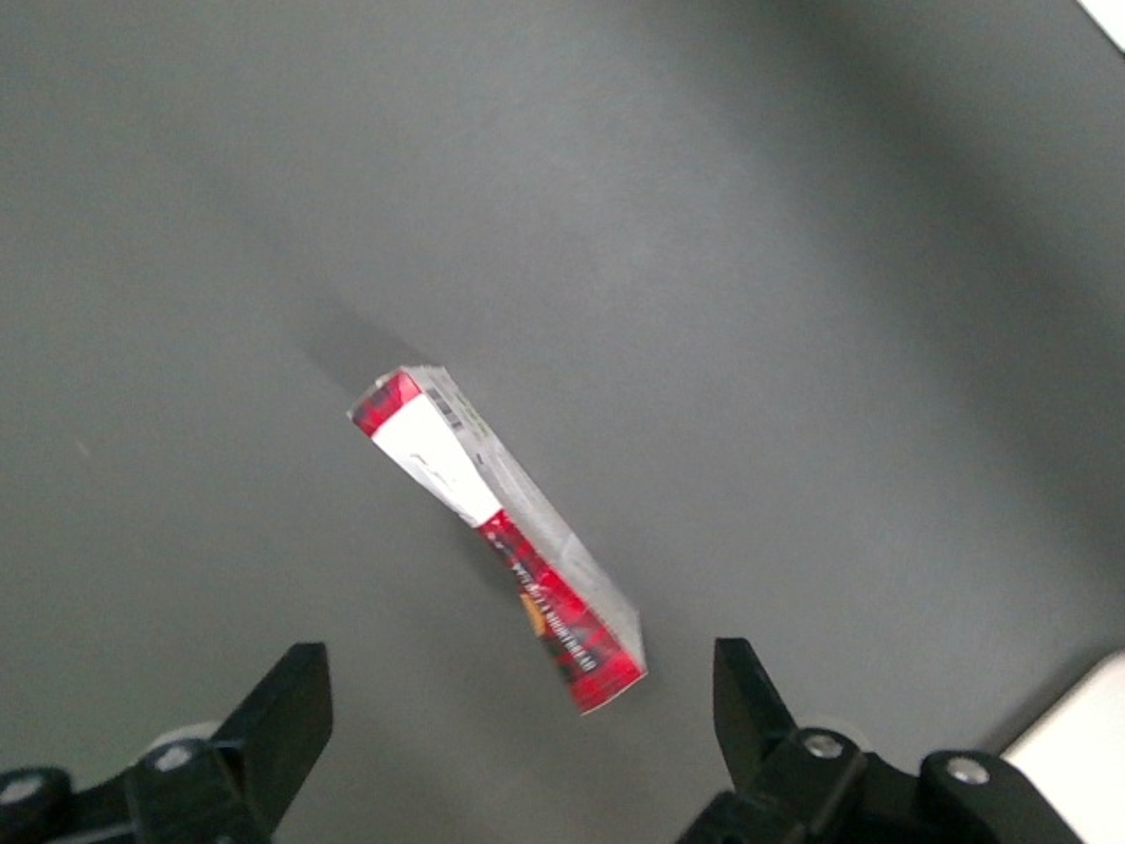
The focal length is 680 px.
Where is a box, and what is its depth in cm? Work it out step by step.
Position in the image: (496, 537)
Opposite edges: (383, 374), (629, 687)
Apparent size = sqrt((629 - 383)^2 + (687 - 374)^2) = 398 px
Actual size: about 21.6 cm
Distance = focal length * actual size / apparent size = 680 * 21.6 / 398 = 36.9 cm
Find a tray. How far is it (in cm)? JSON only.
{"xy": [1094, 711], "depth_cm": 44.6}
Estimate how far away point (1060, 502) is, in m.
0.44
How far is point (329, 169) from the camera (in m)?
0.45
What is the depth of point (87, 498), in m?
0.48
